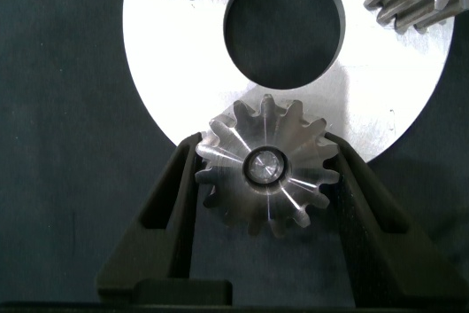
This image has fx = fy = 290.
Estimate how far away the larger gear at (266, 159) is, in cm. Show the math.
Physical size ≈ 4.2 cm
Edges: (265, 220), (269, 95)
Apparent size = √((269 − 265)² + (220 − 95)²) = 125 px
Distance from the camera = focal length × physical size / apparent size = 290 × 4.2 / 125 = 9.7 cm
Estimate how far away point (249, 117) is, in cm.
9.5
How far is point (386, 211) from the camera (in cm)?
8.5
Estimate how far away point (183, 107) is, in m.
0.124
